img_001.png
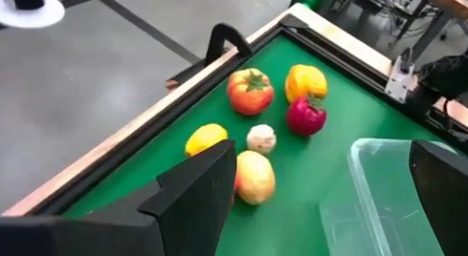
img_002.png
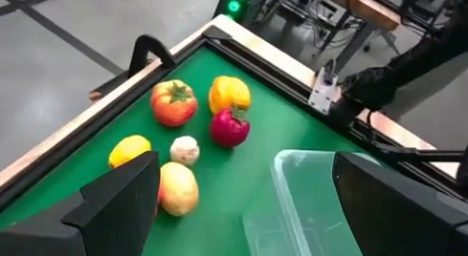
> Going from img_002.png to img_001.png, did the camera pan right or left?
left
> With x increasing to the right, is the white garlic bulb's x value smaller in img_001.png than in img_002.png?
no
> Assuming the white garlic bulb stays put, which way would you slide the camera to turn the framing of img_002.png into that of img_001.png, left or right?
left
